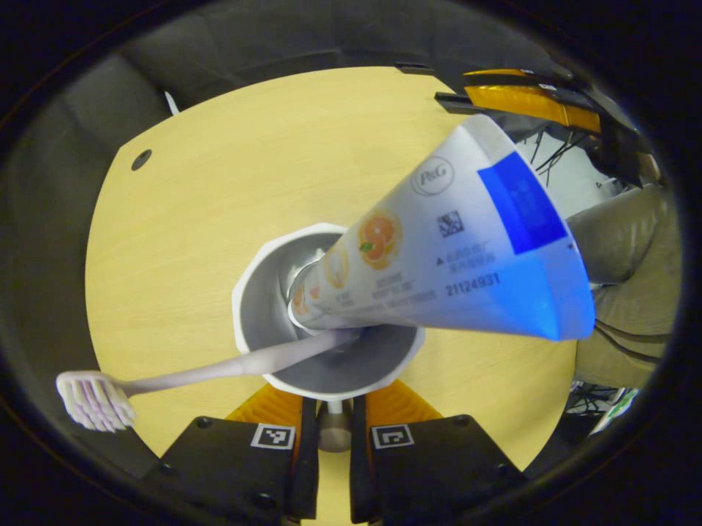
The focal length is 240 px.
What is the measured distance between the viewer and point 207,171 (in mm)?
235

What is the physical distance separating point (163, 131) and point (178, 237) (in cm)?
28.3

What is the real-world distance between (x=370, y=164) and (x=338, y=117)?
0.343 ft

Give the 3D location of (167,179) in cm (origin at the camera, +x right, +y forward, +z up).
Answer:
(-25.5, 23.4, 13.8)

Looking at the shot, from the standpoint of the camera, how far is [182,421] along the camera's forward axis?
17.0 centimetres

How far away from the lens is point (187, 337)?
7.79 inches

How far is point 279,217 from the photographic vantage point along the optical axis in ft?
0.734

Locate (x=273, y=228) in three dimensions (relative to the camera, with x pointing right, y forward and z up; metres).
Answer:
(-0.076, 0.221, 0.040)

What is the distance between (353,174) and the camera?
23.5cm

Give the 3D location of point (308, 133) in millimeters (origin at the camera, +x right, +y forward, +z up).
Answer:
(-50, 246, 184)

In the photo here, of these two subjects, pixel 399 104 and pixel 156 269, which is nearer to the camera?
pixel 156 269

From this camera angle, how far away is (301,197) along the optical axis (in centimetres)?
22.9

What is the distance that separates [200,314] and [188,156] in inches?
9.87

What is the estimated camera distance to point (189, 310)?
204mm

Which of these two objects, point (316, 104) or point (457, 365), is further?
point (316, 104)

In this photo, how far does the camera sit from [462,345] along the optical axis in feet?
0.688

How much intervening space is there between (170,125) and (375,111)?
371 mm

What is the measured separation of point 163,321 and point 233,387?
12.1 cm

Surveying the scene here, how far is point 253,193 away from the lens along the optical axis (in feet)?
0.750

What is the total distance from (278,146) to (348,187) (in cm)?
11.0
